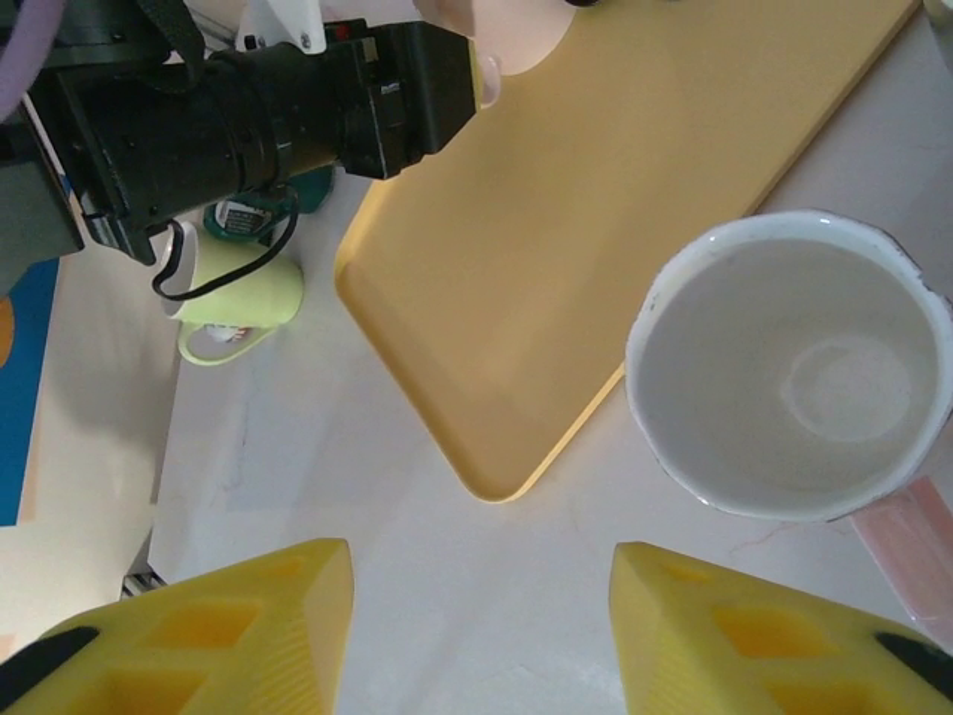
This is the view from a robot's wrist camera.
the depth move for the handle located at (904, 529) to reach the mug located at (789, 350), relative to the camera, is farther
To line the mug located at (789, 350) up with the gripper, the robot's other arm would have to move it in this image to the left.
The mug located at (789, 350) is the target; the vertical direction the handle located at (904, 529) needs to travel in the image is up.
